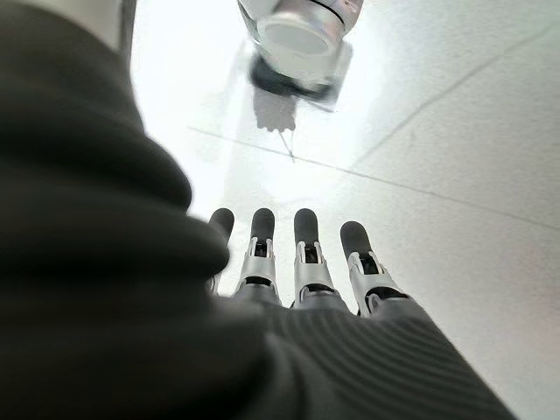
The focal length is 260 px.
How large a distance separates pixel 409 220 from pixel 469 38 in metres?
0.370

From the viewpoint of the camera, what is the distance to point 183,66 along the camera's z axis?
0.544m

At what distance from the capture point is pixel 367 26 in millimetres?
498

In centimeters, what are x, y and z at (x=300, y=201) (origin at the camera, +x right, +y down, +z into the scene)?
(10.0, -2.7, 61.3)

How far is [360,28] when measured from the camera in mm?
499

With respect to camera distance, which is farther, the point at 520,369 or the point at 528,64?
the point at 520,369

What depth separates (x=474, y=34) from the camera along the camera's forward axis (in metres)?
0.481

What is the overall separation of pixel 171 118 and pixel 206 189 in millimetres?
175

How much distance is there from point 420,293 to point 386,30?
0.595m

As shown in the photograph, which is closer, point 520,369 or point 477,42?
point 477,42

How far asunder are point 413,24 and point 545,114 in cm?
33.1

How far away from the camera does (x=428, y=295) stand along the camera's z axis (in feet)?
2.128

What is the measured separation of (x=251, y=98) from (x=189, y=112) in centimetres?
14.0

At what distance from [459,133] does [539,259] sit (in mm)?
367

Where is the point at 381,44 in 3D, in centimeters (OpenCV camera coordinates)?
(23.9, -32.9, 50.4)

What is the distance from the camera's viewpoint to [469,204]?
0.574m

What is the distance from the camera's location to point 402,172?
1.874ft

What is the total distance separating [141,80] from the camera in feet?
1.823

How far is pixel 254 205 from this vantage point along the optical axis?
62.3 cm

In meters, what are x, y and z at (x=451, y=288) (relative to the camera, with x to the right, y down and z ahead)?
(0.477, 0.185, 0.638)
